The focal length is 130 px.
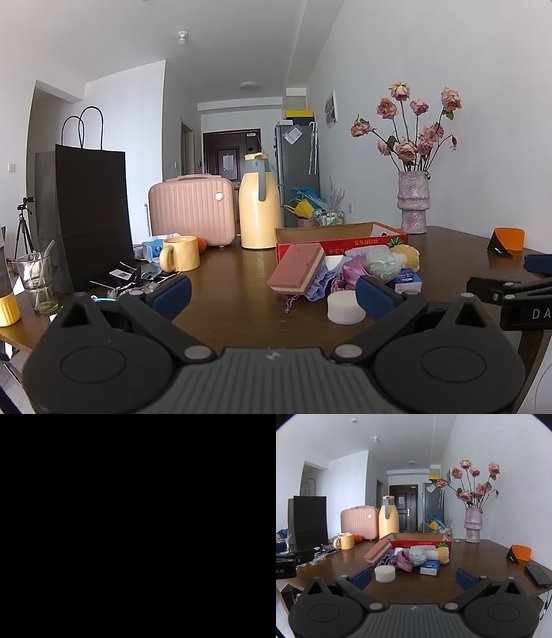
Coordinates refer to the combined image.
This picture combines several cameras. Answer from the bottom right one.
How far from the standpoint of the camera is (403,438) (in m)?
2.23

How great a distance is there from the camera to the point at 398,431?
1.90m

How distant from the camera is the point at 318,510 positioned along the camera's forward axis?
58.8 cm

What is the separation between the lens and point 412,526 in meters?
5.20

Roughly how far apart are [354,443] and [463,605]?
11.328 ft

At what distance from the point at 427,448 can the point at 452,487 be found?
4.846 ft

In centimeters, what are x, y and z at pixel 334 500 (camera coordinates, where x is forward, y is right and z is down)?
(293.1, -220.9, -104.0)

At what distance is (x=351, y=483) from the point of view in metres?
2.83

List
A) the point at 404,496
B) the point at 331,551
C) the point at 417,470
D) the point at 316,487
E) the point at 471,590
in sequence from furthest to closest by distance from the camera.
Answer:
the point at 404,496
the point at 417,470
the point at 316,487
the point at 331,551
the point at 471,590

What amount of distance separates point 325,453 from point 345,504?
5.479ft

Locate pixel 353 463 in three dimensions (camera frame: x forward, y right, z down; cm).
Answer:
(272.5, -163.2, -200.3)

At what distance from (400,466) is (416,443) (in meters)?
1.78

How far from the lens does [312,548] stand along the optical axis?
22.07 inches

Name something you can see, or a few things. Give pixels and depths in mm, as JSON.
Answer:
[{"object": "red cardboard box", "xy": [419, 542], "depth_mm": 558}]

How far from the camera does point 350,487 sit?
284.6 centimetres

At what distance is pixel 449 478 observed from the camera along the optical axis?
7.676ft

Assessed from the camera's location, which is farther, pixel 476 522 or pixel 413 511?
pixel 413 511

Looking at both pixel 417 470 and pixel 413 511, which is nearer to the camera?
pixel 417 470
